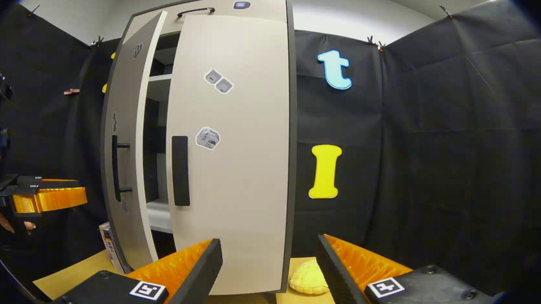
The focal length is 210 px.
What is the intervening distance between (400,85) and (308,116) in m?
0.595

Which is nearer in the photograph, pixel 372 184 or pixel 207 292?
pixel 207 292

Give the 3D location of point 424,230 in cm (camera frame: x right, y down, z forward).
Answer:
(74.3, 43.3, 71.7)

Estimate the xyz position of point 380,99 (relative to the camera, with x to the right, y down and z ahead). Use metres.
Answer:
(0.673, -0.357, 1.090)

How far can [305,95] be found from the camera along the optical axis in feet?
3.557

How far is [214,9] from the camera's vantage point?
455mm

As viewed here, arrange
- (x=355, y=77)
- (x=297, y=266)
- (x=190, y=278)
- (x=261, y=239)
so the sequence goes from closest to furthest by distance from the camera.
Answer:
1. (x=190, y=278)
2. (x=261, y=239)
3. (x=297, y=266)
4. (x=355, y=77)

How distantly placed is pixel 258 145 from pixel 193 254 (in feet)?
1.059

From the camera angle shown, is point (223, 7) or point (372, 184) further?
point (372, 184)

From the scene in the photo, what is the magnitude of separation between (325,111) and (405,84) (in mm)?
515

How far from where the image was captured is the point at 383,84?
42.49 inches

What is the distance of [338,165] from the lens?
3.605ft

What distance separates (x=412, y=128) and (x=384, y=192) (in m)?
0.441

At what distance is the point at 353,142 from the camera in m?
1.095

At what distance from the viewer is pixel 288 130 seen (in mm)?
451

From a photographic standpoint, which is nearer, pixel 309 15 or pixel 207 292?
pixel 207 292

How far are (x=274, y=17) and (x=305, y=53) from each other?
0.706m

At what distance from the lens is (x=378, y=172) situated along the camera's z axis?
1101mm

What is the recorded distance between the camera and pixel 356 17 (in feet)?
3.878

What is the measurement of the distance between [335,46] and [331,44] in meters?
0.028

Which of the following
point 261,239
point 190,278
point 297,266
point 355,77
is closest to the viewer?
point 190,278

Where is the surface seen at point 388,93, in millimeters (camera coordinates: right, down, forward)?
(709, -391, 1045)

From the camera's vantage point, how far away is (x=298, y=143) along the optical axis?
3.581 feet
